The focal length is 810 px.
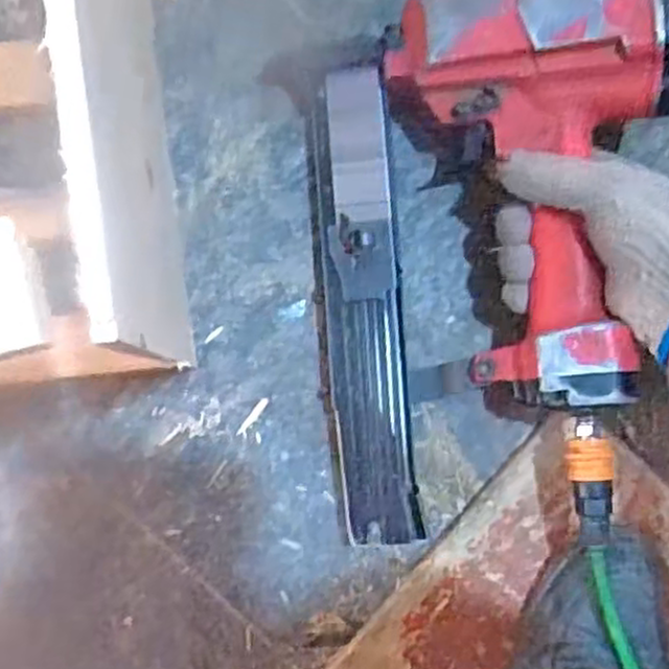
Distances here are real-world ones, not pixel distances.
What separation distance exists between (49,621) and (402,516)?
227 mm

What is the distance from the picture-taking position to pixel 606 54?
1.436ft

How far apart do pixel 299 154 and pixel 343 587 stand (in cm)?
27.4

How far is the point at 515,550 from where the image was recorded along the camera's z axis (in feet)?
1.611

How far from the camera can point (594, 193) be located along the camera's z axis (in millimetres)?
422

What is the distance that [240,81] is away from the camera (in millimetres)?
517

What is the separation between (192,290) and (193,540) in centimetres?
15.6

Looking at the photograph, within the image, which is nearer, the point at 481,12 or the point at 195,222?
the point at 481,12

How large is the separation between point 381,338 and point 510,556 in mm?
157

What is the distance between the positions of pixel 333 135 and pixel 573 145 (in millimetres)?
140

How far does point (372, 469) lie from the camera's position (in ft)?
1.564

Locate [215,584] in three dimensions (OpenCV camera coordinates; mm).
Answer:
(-74, 156, 496)

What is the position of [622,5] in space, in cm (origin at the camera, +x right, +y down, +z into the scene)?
(15.3, -17.4, 43.6)

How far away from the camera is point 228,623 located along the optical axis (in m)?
0.493

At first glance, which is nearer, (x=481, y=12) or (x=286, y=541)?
(x=481, y=12)

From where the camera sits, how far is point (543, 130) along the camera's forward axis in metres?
0.460

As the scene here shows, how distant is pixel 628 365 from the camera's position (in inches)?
17.07

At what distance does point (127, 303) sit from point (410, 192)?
189 millimetres

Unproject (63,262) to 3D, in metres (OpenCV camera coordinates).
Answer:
(-0.158, -0.041, 0.477)

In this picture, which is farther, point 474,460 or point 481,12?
point 474,460

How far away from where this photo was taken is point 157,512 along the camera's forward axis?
0.500m
